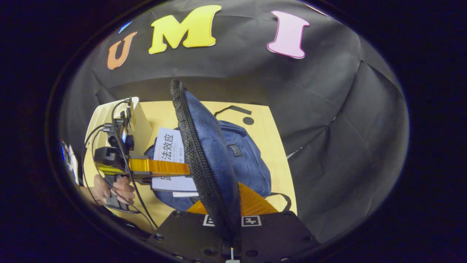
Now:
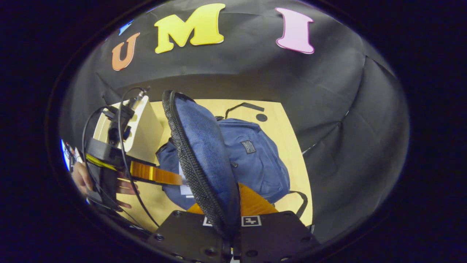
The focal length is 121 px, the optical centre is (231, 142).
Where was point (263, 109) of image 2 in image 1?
[250, 113]
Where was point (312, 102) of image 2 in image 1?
[300, 106]
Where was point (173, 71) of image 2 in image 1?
[164, 72]
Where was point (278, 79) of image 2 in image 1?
[267, 83]
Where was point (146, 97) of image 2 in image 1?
[136, 98]
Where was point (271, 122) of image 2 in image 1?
[257, 126]
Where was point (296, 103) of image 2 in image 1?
[283, 107]
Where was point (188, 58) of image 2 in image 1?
[179, 60]
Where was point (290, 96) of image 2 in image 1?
[278, 100]
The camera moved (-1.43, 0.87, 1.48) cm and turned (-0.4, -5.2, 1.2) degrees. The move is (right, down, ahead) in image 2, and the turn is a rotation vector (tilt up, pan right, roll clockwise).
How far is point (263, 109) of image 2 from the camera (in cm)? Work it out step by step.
Match in image 1: (250, 113)
Lens distortion: too large to triangulate
Depth ≈ 60.2 cm
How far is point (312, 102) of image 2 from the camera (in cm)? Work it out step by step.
Match in image 1: (300, 106)
Lens distortion: too large to triangulate
Depth ≈ 54.8 cm
